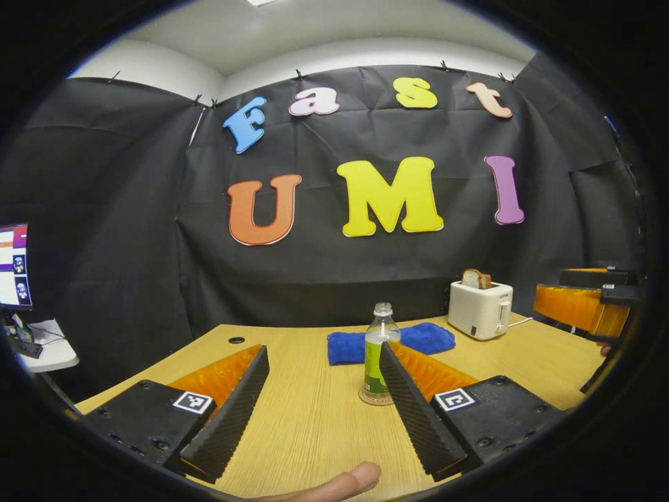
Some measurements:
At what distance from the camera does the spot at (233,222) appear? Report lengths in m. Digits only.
0.774
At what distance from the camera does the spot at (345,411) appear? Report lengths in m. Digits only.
0.268
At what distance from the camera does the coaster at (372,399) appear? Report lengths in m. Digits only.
0.293
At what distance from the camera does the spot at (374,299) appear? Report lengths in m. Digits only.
0.695
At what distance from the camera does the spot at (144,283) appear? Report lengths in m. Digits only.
0.594
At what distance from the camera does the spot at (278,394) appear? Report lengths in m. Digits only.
0.323
